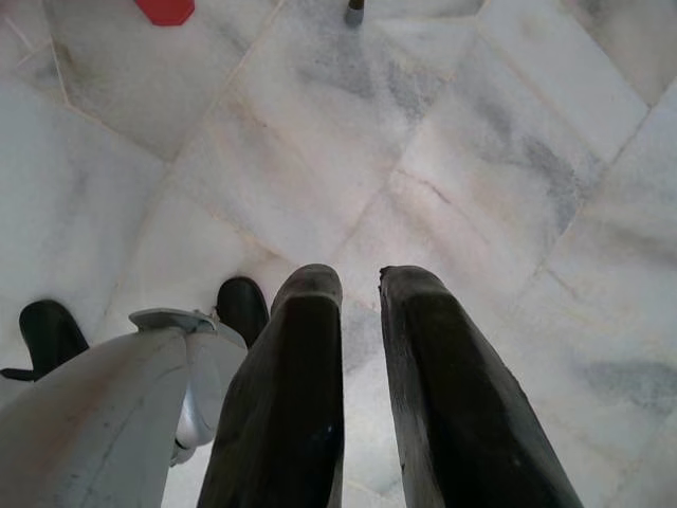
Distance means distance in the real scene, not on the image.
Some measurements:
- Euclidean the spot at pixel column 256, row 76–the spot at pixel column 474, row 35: 13.5 inches
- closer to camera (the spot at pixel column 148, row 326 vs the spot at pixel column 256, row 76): the spot at pixel column 148, row 326
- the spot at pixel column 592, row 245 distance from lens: 27.1 inches
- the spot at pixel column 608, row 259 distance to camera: 27.2 inches
